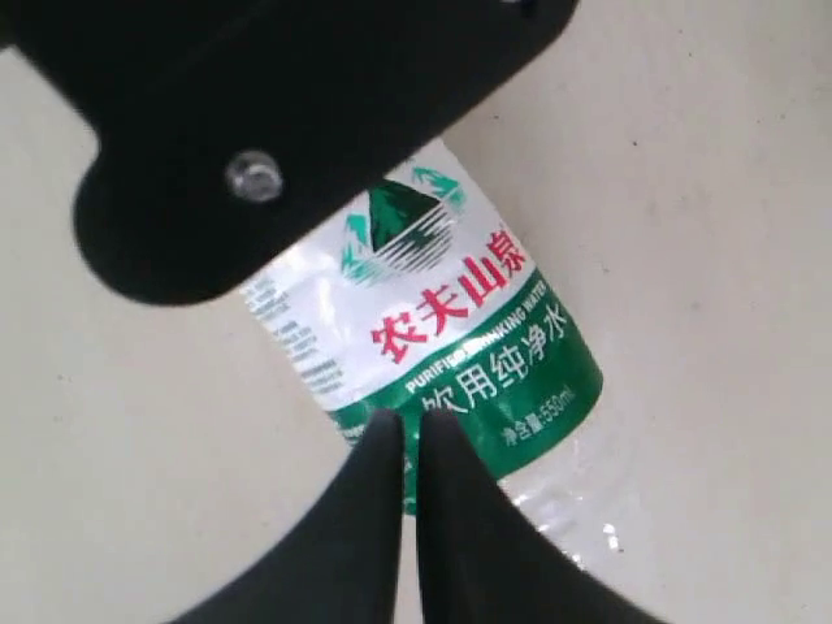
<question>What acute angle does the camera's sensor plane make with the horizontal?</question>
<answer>About 13 degrees</answer>
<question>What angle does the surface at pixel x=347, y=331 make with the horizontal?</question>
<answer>About 7 degrees</answer>
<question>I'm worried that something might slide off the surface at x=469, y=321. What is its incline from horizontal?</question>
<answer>About 16 degrees</answer>
